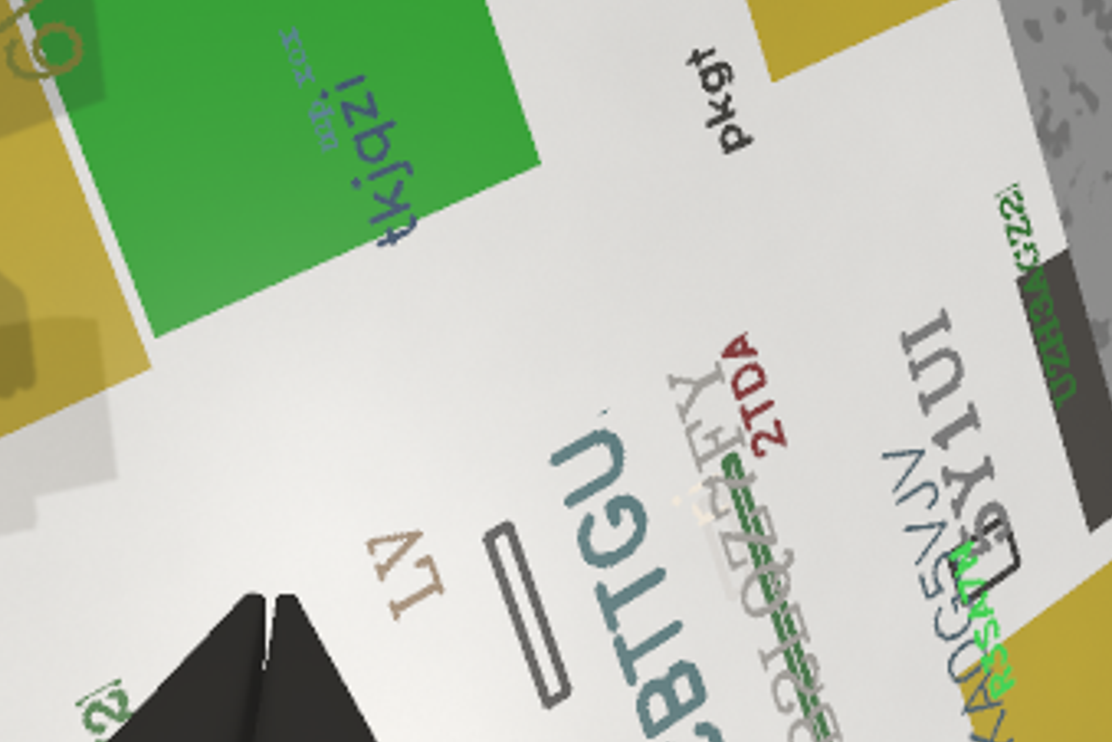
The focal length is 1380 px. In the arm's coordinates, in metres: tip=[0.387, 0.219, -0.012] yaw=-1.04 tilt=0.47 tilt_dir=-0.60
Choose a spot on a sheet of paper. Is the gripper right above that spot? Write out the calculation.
Sheet of paper: at (323, 320)
Spot straight below the gripper: (167, 551)
Gap right in the image ~ 0.020 m
Gap up in the image ~ 0.029 m
Image right, in the arm's axes = (cos(yaw), sin(yaw)) = (cos(-1.04), sin(-1.04)) = (0.506, -0.862)
Image up, in the arm's axes = (-sin(yaw), cos(yaw)) = (0.862, 0.506)
Move = gap right * image right + gap up * image up = 0.020 * (0.506, -0.862) + 0.029 * (0.862, 0.506) = (0.035, -0.003) m
Target = tip + move = (0.387, 0.219) + (0.035, -0.003) = (0.422, 0.216) m
Distance to move = sqrt(0.035**2 + (-0.003)**2) = 0.035 m
Lined up (within 0.02 m)? 0.035 >= 0.02, so no
